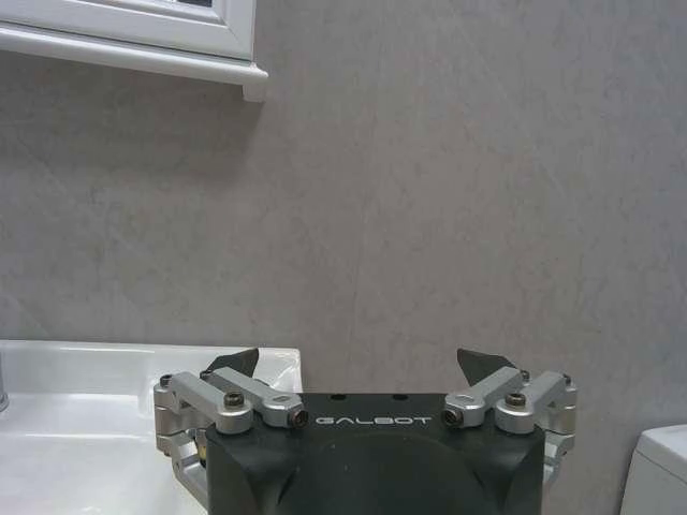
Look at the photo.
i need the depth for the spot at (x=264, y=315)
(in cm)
64.8cm
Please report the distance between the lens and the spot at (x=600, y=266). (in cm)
72.5cm
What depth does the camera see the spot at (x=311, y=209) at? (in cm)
63.3cm
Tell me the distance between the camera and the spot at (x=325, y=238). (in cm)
64.6cm
